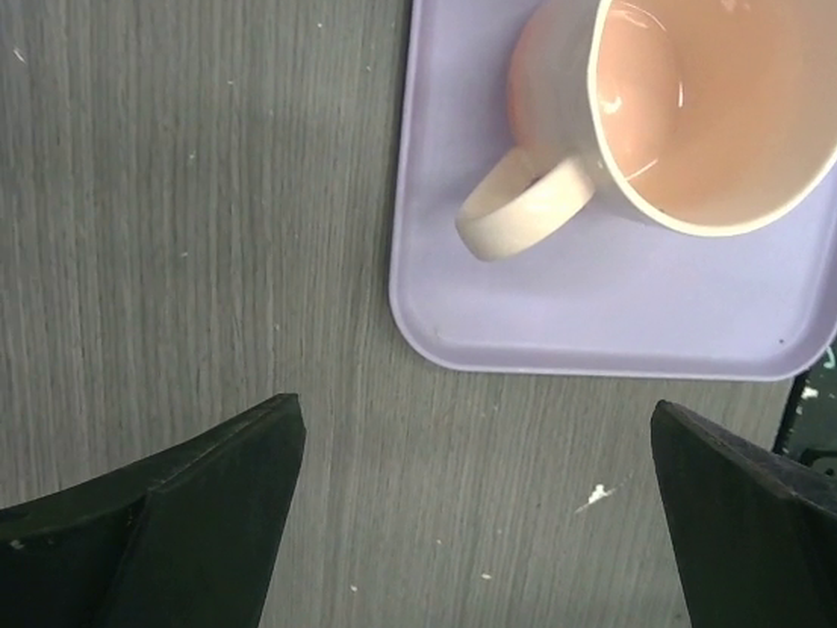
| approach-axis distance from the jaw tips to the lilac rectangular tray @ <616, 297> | 10.4 cm |
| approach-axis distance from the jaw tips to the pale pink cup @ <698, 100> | 13.7 cm |
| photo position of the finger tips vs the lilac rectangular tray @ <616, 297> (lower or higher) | Lower |
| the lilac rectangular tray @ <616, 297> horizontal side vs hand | Right |
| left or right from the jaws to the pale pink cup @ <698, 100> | Right |
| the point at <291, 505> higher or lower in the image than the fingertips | Lower |
